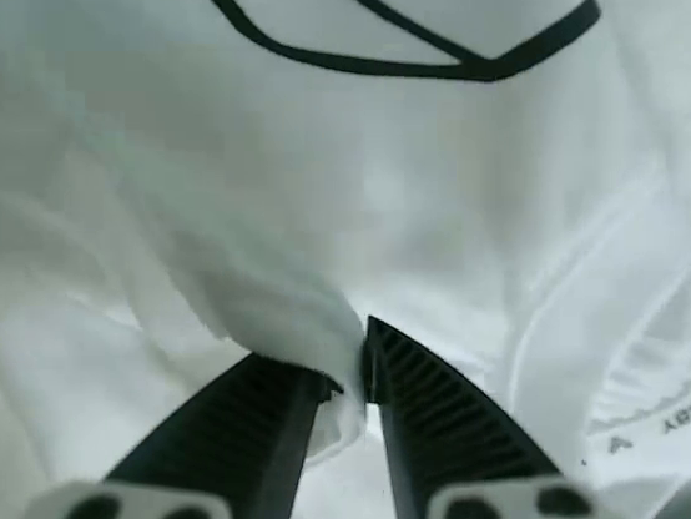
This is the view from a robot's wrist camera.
Depth of the point at [487, 114] from the viewer? ~12.4 cm.
Depth of the point at [605, 439] from the viewer? ~15.6 cm.
Depth of the point at [38, 64] from the viewer? ~12.4 cm.
Depth of the point at [433, 172] from the viewer? ~13.1 cm.
Depth of the point at [157, 512] from the viewer? ~7.4 cm.
Depth of the point at [523, 346] from the viewer? ~14.9 cm.
the camera and the point at [84, 266] more than 30 cm apart? No.
